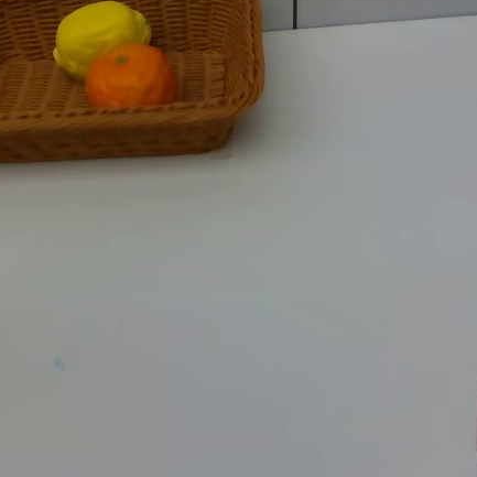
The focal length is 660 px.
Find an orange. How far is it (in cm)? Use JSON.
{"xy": [132, 74], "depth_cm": 53.0}
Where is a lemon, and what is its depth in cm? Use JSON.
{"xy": [104, 25], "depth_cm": 56.7}
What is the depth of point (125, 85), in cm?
52.6
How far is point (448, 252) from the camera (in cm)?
46.6
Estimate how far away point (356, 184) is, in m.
0.521
